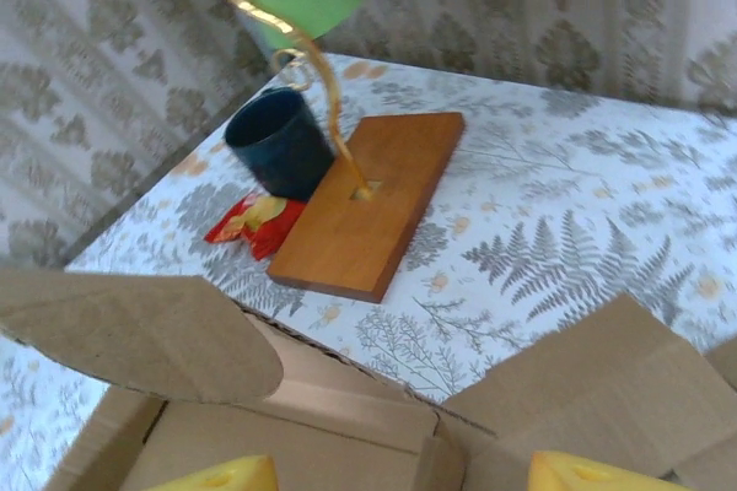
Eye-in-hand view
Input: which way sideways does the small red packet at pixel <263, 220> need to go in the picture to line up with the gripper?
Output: right
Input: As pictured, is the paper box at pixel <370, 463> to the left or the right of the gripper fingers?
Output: left
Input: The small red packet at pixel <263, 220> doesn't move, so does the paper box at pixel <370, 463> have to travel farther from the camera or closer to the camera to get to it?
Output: farther
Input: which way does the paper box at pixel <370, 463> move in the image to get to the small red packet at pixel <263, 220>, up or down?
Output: up
